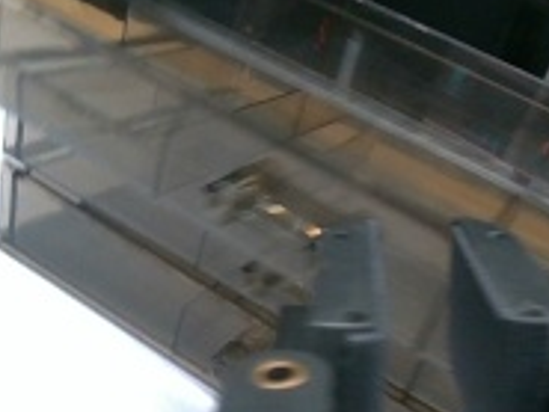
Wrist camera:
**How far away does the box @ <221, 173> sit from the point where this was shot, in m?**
0.171 meters

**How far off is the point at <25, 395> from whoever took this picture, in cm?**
18.8 centimeters

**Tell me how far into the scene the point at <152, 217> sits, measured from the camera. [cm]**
19.8 centimeters

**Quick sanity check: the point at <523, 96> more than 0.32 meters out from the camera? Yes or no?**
No

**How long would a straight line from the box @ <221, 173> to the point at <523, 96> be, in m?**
0.147 meters

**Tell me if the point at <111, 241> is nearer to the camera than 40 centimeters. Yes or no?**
Yes

